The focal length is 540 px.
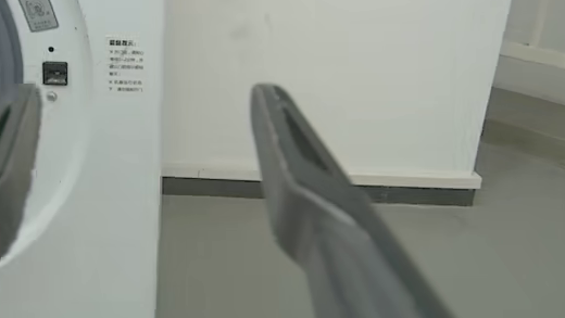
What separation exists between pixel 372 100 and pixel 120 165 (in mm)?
761

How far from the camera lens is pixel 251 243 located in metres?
1.083

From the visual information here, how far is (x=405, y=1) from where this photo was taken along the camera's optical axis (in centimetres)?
107.8

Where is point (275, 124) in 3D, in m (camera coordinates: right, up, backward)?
(-0.002, 0.007, -0.104)

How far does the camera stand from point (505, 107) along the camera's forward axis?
165.1 cm

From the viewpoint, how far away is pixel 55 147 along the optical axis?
1.557 ft

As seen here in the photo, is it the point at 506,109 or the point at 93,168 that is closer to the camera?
the point at 93,168

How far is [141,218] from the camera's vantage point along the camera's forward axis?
509mm

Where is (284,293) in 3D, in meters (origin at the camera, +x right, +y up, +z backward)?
(-0.005, -0.224, -0.983)

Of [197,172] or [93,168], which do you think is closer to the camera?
[93,168]

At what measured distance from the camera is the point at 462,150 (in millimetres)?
1245

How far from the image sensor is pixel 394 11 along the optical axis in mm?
1082

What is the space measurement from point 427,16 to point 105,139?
81.0 cm

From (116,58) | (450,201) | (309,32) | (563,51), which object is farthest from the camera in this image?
(563,51)

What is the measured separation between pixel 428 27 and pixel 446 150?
0.883ft

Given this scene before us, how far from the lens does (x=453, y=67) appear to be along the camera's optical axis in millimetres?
1157

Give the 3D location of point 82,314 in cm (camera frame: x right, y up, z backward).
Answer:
(-20.6, -16.3, -55.1)

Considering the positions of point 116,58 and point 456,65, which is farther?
point 456,65

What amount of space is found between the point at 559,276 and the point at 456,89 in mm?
373

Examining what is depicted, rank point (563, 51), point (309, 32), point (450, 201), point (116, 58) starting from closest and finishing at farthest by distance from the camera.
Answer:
1. point (116, 58)
2. point (309, 32)
3. point (450, 201)
4. point (563, 51)

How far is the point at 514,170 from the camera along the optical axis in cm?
149.3

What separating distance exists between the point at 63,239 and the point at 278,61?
67.1cm

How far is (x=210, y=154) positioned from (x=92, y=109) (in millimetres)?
708
